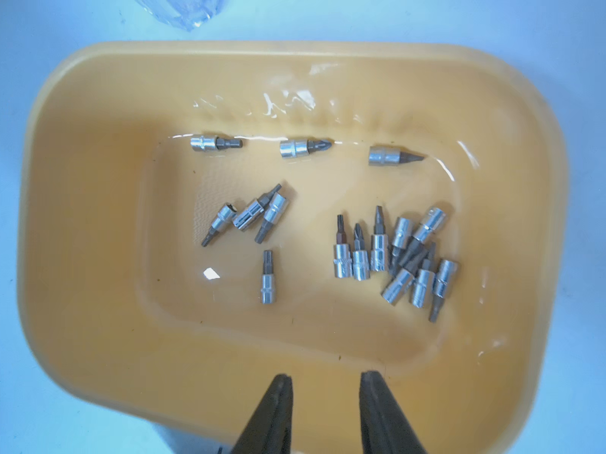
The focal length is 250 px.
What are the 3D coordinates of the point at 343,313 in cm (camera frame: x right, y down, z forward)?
(2.7, 5.3, 16.5)

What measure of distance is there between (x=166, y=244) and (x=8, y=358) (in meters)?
0.184

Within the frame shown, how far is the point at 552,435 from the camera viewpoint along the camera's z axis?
151 millimetres

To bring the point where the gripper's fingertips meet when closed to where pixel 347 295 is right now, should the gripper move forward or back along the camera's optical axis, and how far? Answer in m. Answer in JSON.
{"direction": "forward", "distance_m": 0.072}

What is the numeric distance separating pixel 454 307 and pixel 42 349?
23.4 centimetres

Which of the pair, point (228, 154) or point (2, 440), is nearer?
point (228, 154)

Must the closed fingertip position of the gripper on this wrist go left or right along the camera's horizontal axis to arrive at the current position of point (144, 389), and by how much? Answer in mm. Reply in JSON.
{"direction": "left", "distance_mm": 91}

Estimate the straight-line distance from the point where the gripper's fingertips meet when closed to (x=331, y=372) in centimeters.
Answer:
7.5

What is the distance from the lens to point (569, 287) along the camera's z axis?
0.493 ft

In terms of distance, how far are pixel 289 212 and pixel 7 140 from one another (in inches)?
9.70

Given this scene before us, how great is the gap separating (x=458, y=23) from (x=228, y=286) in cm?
21.4

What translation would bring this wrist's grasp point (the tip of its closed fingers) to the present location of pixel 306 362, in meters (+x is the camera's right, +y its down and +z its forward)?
(-0.002, 0.030, 0.071)

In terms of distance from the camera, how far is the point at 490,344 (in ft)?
0.411

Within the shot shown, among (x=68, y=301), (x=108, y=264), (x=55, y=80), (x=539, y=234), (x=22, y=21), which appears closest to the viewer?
(x=539, y=234)

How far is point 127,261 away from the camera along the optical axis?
0.599ft

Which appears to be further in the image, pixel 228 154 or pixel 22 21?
pixel 22 21

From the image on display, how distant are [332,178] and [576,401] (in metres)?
0.192

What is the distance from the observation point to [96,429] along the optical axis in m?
0.199

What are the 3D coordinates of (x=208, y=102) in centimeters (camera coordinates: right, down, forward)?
(-5.6, -7.0, 15.4)

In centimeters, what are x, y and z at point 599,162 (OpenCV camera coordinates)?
(17.0, -3.5, 14.7)

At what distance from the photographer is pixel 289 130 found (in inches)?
6.65

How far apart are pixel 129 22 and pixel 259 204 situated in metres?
0.166

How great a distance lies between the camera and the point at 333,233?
16.8 centimetres

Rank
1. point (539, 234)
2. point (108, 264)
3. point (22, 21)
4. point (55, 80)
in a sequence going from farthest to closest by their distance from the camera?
point (22, 21), point (108, 264), point (55, 80), point (539, 234)

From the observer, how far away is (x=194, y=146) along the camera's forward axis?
176 millimetres

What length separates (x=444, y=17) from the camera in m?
0.160
